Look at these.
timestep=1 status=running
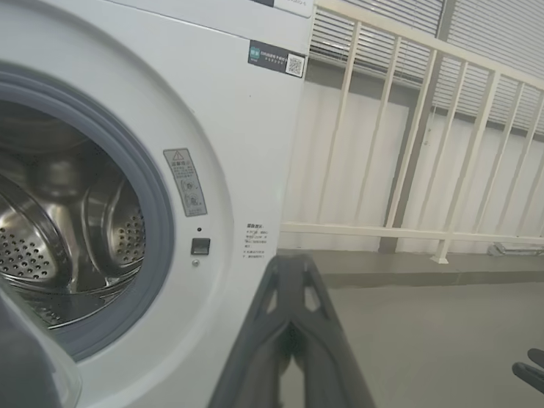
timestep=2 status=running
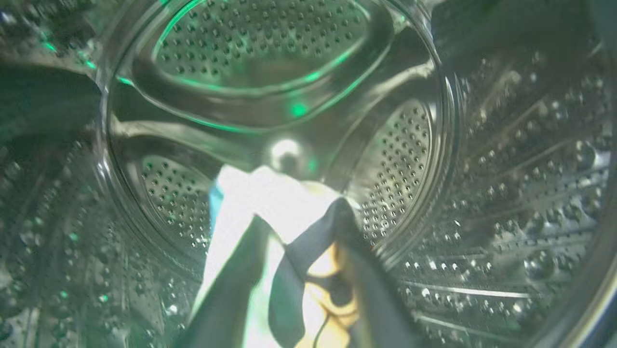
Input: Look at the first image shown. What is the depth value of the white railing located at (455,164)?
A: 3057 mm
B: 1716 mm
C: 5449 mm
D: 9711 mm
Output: B
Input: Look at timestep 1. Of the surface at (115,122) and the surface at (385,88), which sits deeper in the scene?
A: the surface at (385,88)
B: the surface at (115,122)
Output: A
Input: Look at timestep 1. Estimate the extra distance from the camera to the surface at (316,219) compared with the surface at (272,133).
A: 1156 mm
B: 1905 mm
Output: A
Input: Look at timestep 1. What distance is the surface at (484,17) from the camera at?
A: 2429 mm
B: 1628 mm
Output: B
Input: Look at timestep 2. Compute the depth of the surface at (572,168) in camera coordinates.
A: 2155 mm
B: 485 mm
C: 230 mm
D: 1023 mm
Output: C
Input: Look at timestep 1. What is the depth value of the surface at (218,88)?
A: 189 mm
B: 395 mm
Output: B
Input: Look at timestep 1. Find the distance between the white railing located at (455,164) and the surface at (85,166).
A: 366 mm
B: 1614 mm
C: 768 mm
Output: B
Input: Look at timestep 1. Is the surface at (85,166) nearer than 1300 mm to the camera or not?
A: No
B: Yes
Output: B
